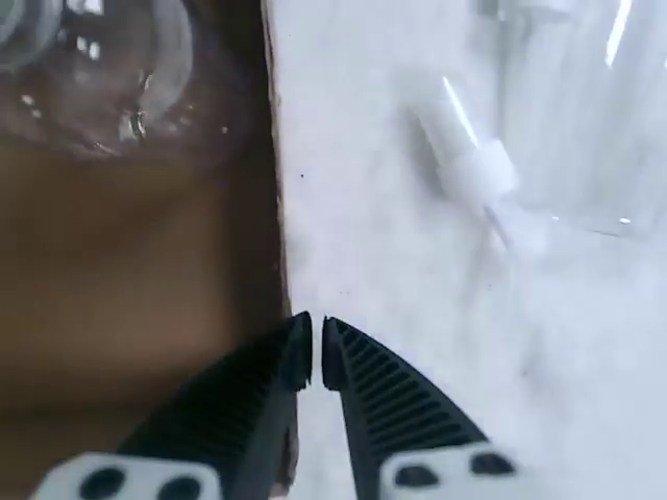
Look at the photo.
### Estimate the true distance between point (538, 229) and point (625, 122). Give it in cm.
Looks like 4.6 centimetres.

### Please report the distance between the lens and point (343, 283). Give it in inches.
I'd say 6.7 inches.

